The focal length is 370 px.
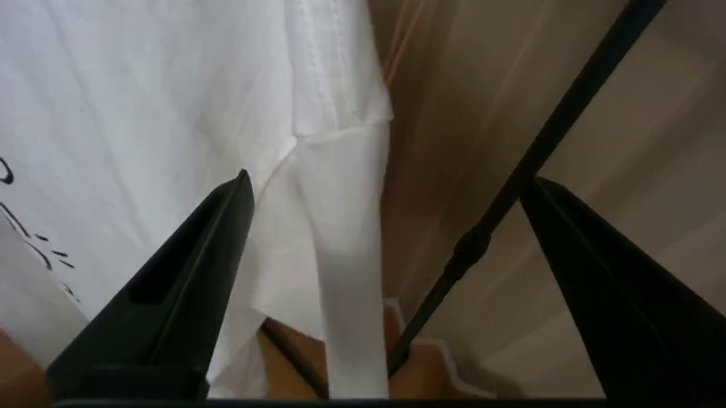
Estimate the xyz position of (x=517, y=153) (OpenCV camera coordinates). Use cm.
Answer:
(29.2, -9.5, 67.7)

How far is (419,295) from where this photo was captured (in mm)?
1173

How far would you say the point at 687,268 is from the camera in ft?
1.870

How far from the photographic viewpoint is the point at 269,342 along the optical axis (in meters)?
1.145

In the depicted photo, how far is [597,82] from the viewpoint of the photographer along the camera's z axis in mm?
279

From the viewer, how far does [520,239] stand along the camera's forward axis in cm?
74.0

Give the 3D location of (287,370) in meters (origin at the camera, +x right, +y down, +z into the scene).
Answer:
(-0.224, 0.506, 1.110)

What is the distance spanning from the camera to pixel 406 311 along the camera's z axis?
1.261 meters

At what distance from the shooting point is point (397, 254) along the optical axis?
45.71 inches

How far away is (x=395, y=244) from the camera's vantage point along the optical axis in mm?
1146

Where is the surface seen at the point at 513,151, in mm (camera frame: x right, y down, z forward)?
(285, -100, 682)

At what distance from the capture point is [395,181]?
964 mm
